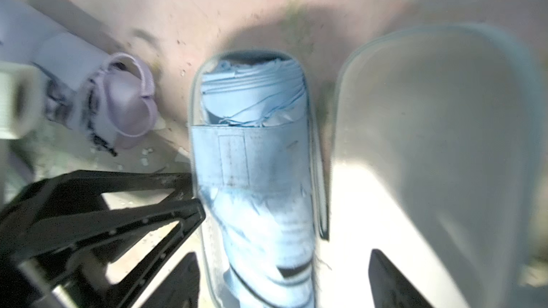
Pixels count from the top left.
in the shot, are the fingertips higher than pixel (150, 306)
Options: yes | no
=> yes
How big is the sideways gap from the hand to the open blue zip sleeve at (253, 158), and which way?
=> 0.012 meters left
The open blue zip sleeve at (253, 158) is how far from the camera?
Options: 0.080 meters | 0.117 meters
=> 0.117 meters
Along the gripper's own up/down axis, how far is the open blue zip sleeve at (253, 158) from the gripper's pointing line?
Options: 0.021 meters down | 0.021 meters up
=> 0.021 meters up
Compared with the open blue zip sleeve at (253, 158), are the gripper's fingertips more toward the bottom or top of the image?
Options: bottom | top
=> bottom
